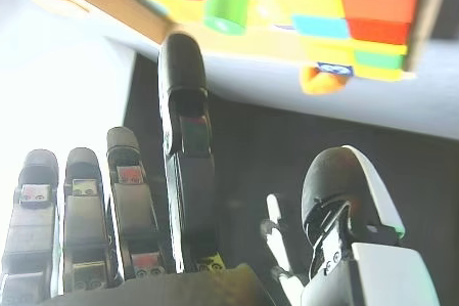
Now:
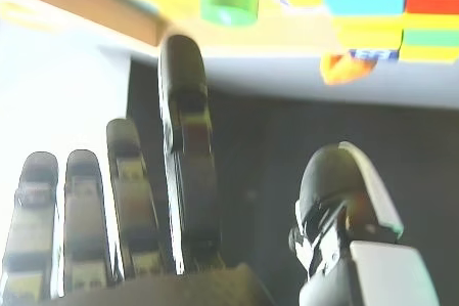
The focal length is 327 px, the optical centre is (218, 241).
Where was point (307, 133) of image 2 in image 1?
[288, 141]
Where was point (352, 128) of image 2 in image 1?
[330, 141]
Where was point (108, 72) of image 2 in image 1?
[112, 61]
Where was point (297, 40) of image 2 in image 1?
[279, 51]
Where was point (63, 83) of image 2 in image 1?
[70, 66]
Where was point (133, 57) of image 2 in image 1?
[137, 50]
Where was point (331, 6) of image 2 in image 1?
[299, 26]
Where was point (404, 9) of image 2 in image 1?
[349, 35]
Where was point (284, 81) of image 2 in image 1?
[271, 90]
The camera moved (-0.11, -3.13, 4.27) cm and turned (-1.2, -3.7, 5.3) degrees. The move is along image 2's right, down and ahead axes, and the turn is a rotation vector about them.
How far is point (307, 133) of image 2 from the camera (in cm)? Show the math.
In image 1: (288, 141)
Lens distortion: small
Without the rotation = (288, 141) rotated by (1.2, 3.7, -5.3) degrees = (301, 125)
Shift in y = 125 - 133 = -8 px, too small to triangulate
Depth: about 66.9 cm
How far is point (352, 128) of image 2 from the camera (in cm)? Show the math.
In image 1: (330, 141)
Lens distortion: small
Without the rotation = (330, 141) rotated by (1.2, 3.7, -5.3) degrees = (345, 120)
Shift in y = 120 - 128 = -8 px, too small to triangulate
Depth: about 64.9 cm
